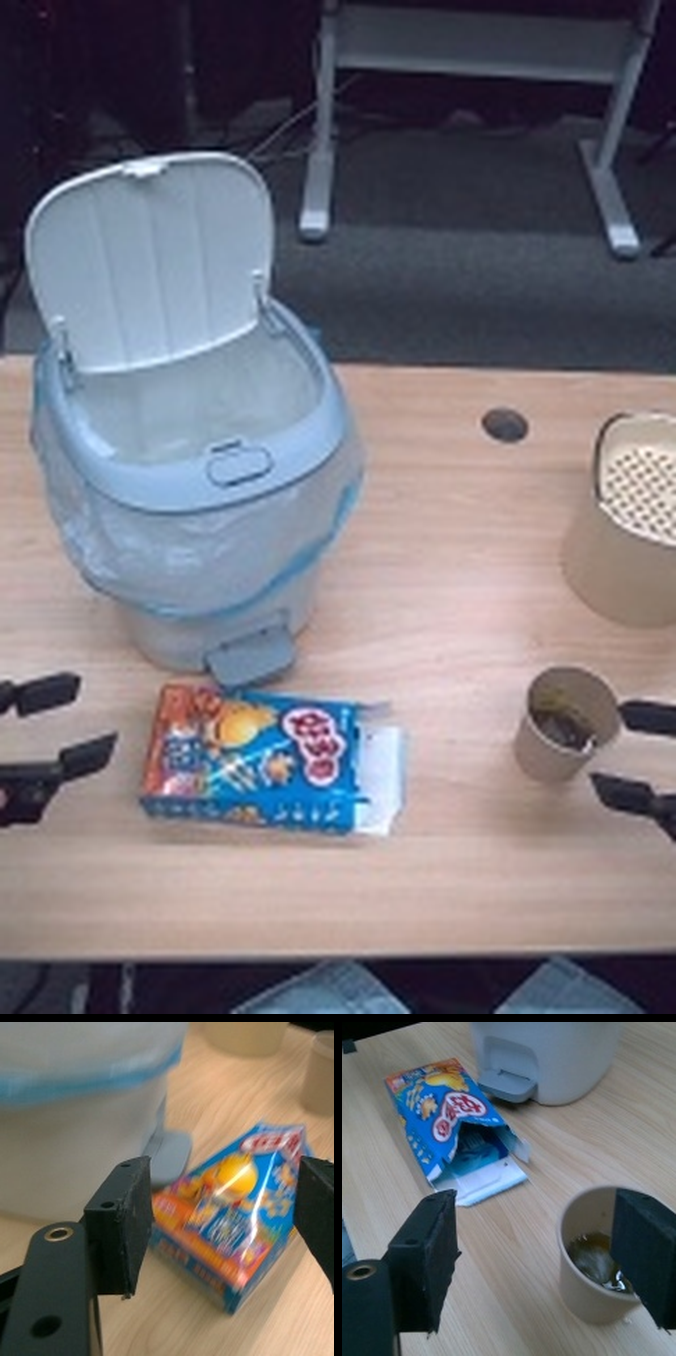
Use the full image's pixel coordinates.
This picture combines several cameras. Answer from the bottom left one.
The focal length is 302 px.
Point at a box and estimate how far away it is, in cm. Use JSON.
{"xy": [235, 1195], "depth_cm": 21.3}
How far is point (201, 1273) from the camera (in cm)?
19.8
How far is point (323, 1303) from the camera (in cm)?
22.1
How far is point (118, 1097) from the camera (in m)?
0.173
